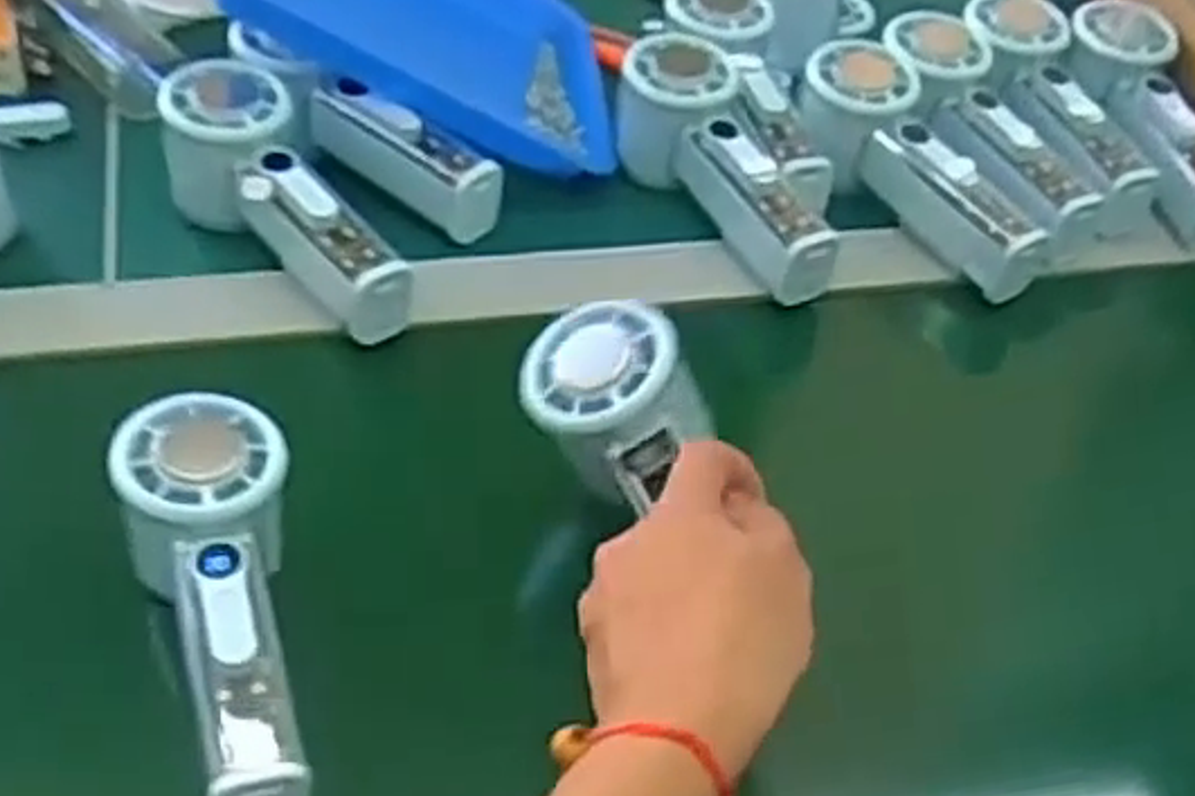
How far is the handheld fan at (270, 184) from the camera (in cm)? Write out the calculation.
Edges: (180, 66), (374, 344)
Actual size ≈ 15.3 cm
Size in pixels = √((374 - 180)² + (344 - 66)²) = 339 px
Focal length ≈ 1390 px
Depth = focal length × actual size / size in pixels = 1390 × 15.3 / 339 = 62.7 cm
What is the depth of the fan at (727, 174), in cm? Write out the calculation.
Edges: (623, 58), (839, 241)
Actual size ≈ 13.6 cm
Size in pixels = √((839 - 623)² + (241 - 58)²) = 283 px
Depth = focal length × actual size / size in pixels = 1390 × 13.6 / 283 = 66.8 cm
